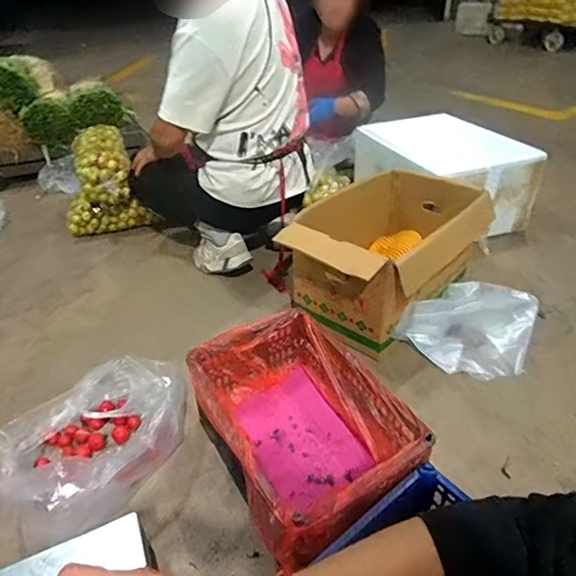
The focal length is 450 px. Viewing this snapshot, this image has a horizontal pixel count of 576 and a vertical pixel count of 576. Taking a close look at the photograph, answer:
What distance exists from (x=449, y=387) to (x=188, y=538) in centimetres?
68.5

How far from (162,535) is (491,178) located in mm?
1421

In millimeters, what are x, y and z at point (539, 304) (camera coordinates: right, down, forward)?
(746, 50, 1342)

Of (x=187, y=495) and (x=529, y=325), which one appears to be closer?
(x=187, y=495)

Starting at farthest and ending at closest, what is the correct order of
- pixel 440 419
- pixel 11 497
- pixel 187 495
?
pixel 440 419 → pixel 187 495 → pixel 11 497

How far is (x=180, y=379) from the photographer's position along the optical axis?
104.2cm

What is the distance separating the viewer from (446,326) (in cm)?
122.9

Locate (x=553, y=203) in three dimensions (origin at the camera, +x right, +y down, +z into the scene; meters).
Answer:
(0.979, -0.311, 1.666)

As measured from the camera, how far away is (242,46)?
3.612 ft

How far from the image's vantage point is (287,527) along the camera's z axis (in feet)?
2.12

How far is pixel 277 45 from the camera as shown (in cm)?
121.7

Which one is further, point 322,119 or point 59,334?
point 322,119

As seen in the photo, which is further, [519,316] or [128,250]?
[128,250]

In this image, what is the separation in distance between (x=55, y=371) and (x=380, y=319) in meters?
0.88

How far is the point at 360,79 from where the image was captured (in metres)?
2.16

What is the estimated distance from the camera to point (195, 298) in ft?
4.90

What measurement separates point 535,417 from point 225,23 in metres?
1.17

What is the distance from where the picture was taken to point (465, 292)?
4.600 ft

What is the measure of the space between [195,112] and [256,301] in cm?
60.3

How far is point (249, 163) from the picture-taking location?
1.30 metres

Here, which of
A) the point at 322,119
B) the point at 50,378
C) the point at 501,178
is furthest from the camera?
the point at 322,119

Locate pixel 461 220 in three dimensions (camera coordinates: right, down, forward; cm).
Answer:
(51.4, -20.0, 134.1)

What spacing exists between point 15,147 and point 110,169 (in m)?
0.91
